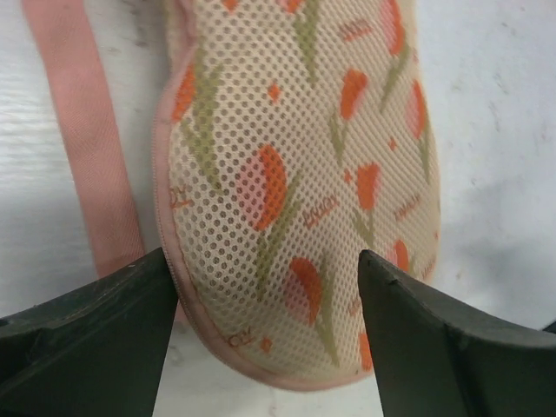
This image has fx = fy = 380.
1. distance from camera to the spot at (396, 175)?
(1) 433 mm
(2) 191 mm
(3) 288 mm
2
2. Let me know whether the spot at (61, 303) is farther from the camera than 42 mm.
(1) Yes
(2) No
1
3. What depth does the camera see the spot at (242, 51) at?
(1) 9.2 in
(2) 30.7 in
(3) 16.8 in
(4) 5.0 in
4
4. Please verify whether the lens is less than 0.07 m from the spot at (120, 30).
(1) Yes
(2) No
2
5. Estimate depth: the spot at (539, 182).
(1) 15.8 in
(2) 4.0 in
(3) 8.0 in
1
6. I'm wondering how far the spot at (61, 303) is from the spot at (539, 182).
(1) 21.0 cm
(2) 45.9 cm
2
